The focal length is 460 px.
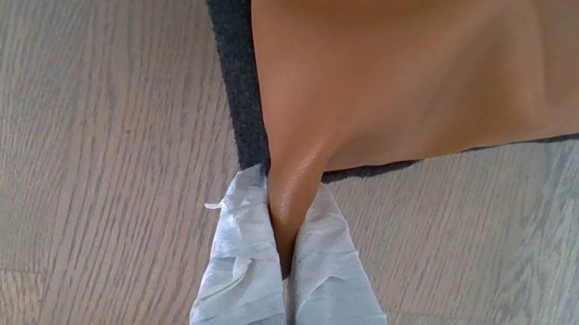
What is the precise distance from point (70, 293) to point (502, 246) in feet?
1.160

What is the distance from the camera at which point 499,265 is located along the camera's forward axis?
421 mm

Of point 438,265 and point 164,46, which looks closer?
point 164,46

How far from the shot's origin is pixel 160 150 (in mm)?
297

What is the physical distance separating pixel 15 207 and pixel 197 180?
4.62 inches

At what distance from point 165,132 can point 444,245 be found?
24.7 cm

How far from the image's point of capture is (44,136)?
10.57 inches

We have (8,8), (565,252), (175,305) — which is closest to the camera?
(8,8)

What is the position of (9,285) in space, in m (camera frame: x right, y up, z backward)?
(-0.184, -0.081, -0.278)

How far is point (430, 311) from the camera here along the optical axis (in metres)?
0.405

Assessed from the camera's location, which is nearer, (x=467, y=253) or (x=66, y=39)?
(x=66, y=39)

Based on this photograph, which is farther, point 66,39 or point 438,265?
point 438,265

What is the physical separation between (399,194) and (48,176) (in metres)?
0.255

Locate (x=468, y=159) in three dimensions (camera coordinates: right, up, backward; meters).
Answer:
(0.140, 0.001, -0.388)

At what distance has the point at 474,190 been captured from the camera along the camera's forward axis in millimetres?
395

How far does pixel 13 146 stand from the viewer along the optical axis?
26.3 centimetres

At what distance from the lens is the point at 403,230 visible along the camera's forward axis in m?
0.378

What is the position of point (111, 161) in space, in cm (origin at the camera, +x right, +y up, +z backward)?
(-11.4, 0.1, -28.7)

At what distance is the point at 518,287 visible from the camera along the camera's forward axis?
1.425ft

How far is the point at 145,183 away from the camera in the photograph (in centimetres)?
29.8

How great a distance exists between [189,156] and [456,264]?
0.806 ft

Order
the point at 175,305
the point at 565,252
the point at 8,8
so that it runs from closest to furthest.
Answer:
the point at 8,8 < the point at 175,305 < the point at 565,252

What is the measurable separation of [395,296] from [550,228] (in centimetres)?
15.6
